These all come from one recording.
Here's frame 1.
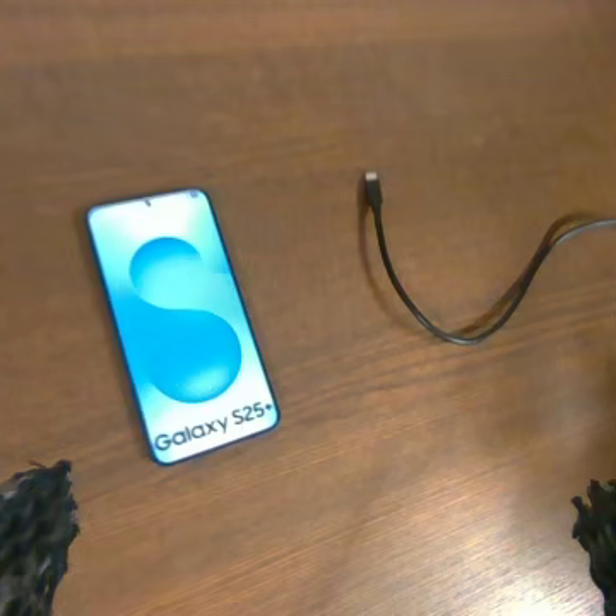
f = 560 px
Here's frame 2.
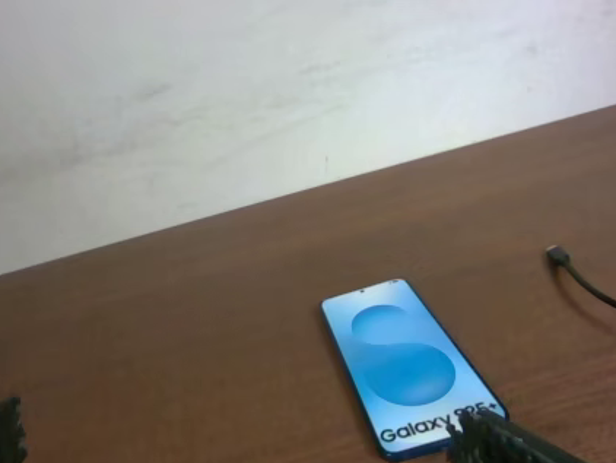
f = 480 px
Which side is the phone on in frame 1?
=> left
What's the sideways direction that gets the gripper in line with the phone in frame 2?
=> right
